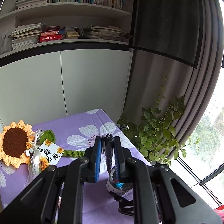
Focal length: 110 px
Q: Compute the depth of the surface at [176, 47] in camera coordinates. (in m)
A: It's roughly 0.447 m from the lens.
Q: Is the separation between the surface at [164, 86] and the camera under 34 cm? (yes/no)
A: no
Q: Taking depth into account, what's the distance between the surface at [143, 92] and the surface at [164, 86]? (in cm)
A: Looks like 21.4 cm.
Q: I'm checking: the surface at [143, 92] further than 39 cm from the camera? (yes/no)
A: yes
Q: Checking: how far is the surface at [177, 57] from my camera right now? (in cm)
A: Approximately 46.8 cm.
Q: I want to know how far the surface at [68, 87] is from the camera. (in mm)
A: Maybe 634 mm.
